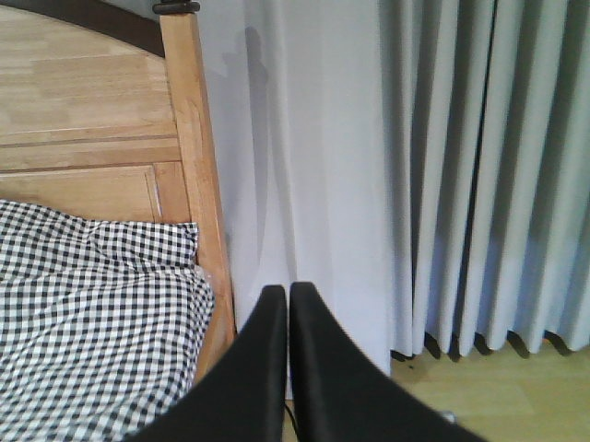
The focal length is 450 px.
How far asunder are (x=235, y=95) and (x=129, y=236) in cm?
39.3

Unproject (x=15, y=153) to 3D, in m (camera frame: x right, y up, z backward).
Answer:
(-0.567, 0.099, -0.962)

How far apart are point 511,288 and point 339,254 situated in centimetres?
54.6

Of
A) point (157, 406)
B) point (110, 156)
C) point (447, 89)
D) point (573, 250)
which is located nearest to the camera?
point (157, 406)

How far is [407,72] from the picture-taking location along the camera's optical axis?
1.06 meters

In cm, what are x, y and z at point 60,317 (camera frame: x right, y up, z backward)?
(-39.4, -20.4, -80.3)

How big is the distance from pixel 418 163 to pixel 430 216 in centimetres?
14.6

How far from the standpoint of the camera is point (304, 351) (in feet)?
0.28

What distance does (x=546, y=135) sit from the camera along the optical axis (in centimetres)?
115.5

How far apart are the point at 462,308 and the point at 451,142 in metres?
0.49

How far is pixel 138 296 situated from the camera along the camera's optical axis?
0.84 metres

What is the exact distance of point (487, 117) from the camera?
1101mm

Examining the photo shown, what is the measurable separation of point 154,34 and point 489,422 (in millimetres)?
1219

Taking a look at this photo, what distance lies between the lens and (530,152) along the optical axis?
3.769 ft

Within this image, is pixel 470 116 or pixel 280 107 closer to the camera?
pixel 280 107

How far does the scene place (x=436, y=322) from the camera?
1368mm

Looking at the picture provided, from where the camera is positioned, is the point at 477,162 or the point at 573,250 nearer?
the point at 477,162

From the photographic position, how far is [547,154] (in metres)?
1.21

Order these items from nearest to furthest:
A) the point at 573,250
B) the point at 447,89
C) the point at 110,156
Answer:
the point at 110,156
the point at 447,89
the point at 573,250

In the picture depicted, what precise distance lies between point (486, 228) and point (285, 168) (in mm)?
579

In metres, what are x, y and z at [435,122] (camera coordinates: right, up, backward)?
(0.361, 0.191, -1.112)

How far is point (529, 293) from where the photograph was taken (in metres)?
1.33
